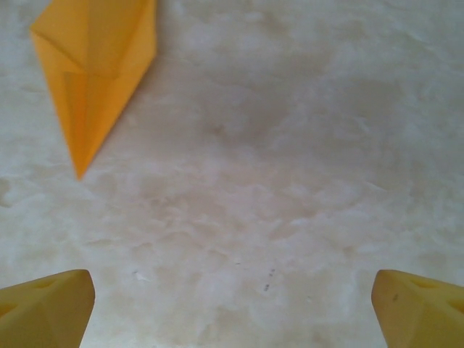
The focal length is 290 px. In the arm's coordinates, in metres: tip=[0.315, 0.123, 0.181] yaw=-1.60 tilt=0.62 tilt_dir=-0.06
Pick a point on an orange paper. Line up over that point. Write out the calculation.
Orange paper: at (96, 45)
Spot straight below the gripper: (228, 248)
Offset right in the picture ≈ -0.122 m
Offset up in the picture ≈ 0.187 m
Picture right, in the arm's axes = (cos(yaw), sin(yaw)) = (cos(-1.60), sin(-1.60)) = (-0.029, -1.000)
Picture up, in the arm's axes = (-sin(yaw), cos(yaw)) = (1.000, -0.029)
Move = offset right · picture right + offset up · picture up = -0.122 · (-0.029, -1.000) + 0.187 · (1.000, -0.029) = (0.191, 0.117) m
Target = tip + move = (0.315, 0.123) + (0.191, 0.117) = (0.506, 0.240) m
Distance to move = √(0.191² + 0.117²) = 0.224 m
Already lined up (within 0.02 m)? 0.224 ≥ 0.02, so no
